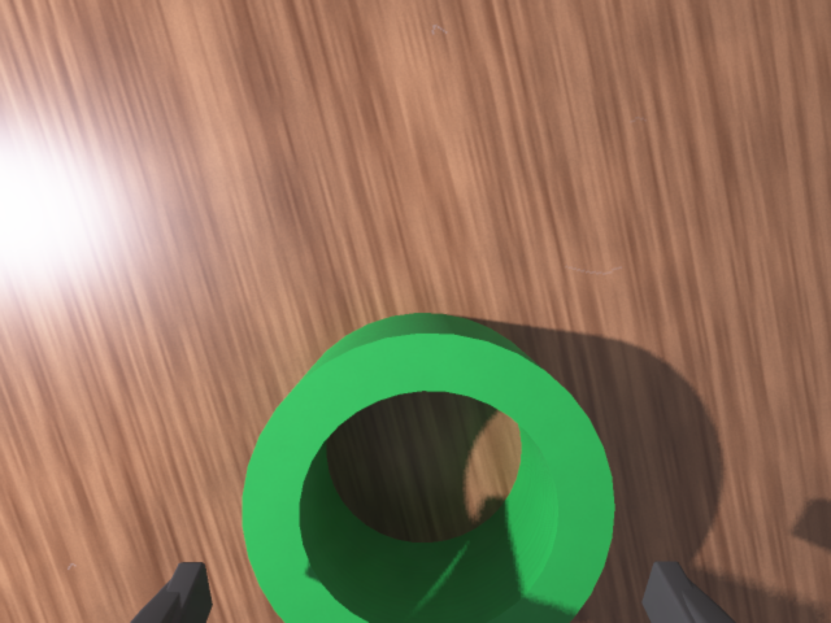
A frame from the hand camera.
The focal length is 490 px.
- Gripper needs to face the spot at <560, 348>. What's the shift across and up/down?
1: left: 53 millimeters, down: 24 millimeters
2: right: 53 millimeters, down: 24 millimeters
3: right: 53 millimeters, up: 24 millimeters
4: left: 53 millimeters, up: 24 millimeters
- 3
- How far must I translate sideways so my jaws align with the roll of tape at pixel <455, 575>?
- right: 11 millimeters
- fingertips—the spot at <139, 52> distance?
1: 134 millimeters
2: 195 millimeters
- 2
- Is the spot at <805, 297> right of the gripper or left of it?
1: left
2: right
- 2
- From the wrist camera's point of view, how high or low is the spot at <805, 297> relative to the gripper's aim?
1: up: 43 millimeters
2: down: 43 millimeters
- 1
